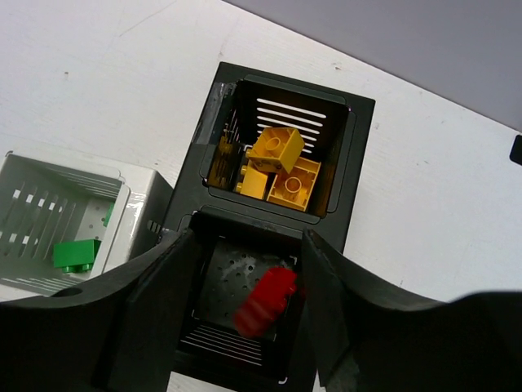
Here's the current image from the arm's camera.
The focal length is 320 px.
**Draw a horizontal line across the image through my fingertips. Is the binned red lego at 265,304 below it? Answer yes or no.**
Yes.

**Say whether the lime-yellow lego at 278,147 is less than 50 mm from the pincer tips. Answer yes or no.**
No.

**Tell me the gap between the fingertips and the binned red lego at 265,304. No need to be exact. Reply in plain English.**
Straight-line range from the fingertips to the binned red lego at 265,304: 115 mm.

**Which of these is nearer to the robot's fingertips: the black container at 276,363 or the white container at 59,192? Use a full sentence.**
The hand is nearer to either the black container at 276,363 or the white container at 59,192, and that one is the black container.

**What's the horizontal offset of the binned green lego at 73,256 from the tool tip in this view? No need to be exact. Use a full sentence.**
Seen from the wrist camera, the binned green lego at 73,256 is offset from the fingertips by 143 mm left.

